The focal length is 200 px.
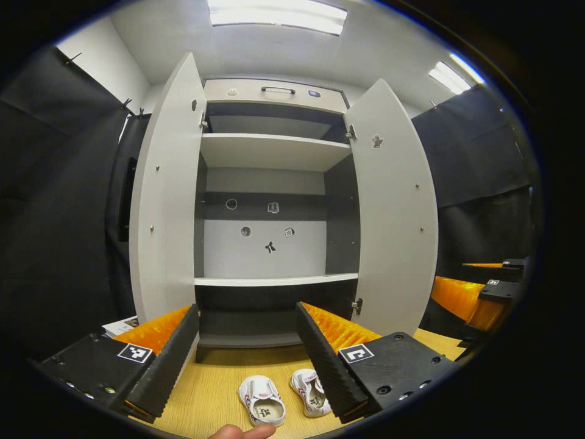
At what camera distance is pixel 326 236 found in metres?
0.77

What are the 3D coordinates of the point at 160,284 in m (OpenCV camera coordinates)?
(-0.189, 0.111, 0.223)

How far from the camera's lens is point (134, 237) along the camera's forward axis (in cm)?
17.0

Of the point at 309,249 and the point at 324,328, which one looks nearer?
the point at 324,328

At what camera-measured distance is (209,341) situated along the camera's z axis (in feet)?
1.21

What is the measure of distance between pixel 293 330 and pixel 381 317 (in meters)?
0.25

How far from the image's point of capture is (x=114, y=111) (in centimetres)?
55.4

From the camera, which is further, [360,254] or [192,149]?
[360,254]

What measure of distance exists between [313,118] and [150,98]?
1.76 metres

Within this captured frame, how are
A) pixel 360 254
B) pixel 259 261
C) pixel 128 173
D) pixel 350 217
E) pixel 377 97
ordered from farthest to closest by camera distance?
pixel 259 261 > pixel 350 217 > pixel 360 254 > pixel 377 97 > pixel 128 173

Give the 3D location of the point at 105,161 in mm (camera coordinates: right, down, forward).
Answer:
(-886, -338, 577)

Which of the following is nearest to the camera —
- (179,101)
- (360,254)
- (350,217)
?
(179,101)

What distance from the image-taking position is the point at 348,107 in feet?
1.88

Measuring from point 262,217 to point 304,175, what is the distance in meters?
0.26

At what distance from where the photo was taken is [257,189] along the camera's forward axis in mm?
715

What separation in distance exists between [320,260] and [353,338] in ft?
2.25

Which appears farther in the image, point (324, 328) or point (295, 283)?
point (295, 283)

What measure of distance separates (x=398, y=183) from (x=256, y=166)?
0.51 metres

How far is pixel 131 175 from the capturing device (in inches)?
7.84

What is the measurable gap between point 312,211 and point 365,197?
0.29 m

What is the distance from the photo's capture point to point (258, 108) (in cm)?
53.8

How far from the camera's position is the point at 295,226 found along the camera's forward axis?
744 millimetres

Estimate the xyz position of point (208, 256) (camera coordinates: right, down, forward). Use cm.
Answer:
(-30.4, 15.8, 65.1)
